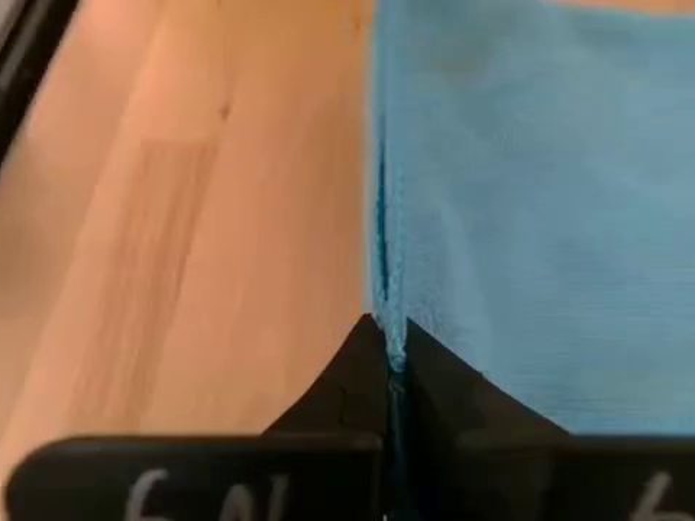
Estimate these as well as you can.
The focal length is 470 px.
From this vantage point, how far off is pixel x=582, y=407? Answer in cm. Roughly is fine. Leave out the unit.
14
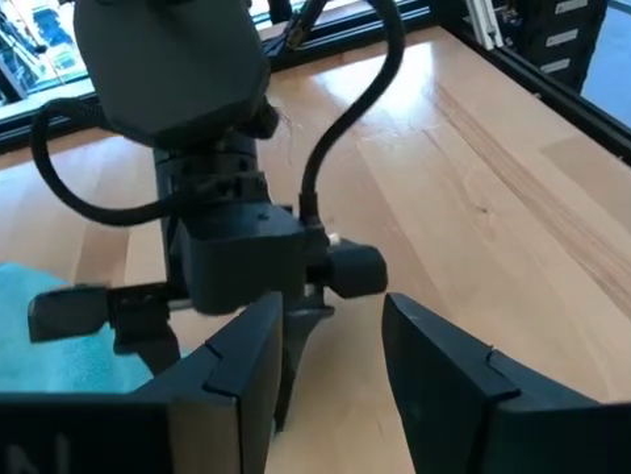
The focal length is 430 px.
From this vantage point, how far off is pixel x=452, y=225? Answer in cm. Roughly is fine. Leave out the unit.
34
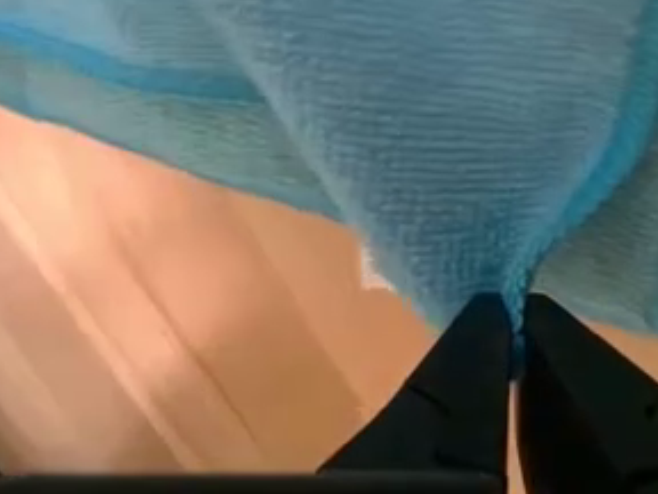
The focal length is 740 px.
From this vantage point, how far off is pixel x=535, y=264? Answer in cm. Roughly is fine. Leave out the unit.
12
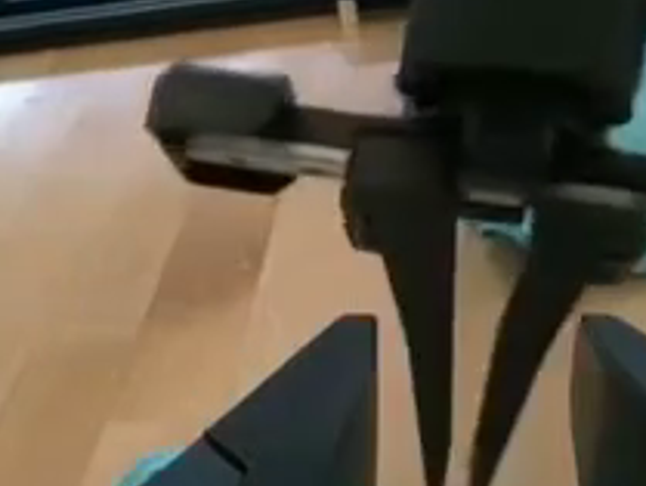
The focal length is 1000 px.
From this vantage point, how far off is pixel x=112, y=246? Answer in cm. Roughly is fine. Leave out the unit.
49
